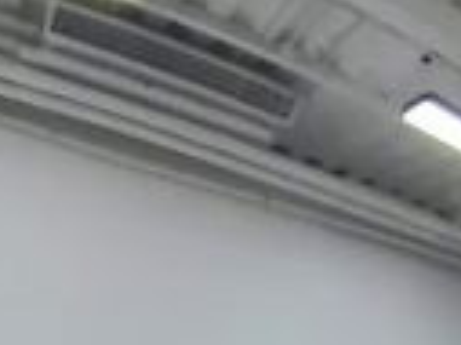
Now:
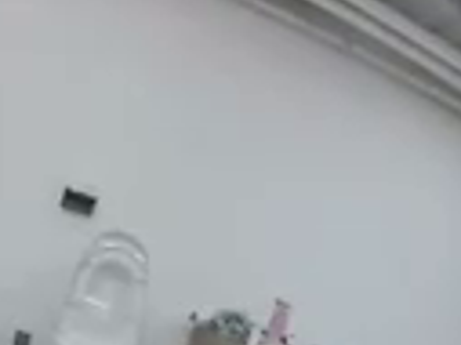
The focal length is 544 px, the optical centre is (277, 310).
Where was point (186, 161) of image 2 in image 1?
[124, 338]
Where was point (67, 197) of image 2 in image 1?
out of view
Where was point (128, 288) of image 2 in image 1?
out of view
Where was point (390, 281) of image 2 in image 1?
out of view
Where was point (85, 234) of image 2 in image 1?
out of view
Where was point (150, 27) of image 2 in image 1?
[71, 211]
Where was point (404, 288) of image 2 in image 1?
out of view
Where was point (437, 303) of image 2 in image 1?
out of view
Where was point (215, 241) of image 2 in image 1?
out of view
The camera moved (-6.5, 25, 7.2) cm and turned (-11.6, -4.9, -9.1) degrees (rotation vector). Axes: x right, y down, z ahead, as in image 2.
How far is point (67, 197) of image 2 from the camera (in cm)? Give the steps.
In image 1: out of view, so can't triangulate
Depth by eye ≈ 259.6 cm
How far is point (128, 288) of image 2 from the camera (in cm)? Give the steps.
In image 1: out of view, so can't triangulate
Depth by eye ≈ 254.3 cm
